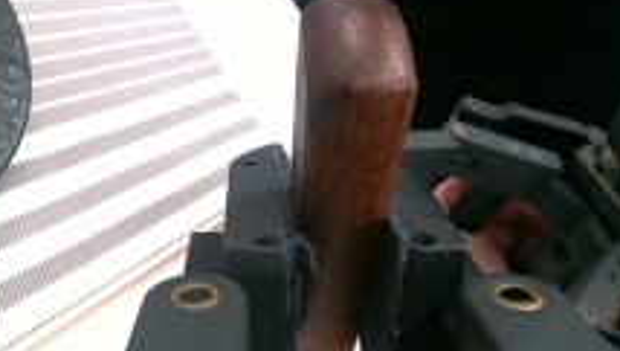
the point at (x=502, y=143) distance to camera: 0.248 metres.
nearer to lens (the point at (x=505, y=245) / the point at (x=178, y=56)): The point at (x=505, y=245).
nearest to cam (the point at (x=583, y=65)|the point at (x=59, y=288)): The point at (x=59, y=288).
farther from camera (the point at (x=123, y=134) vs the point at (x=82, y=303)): The point at (x=123, y=134).
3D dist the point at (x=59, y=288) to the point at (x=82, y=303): 0.013 metres.
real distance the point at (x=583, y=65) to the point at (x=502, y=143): 0.926 metres.
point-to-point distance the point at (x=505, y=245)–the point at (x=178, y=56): 0.242 metres.
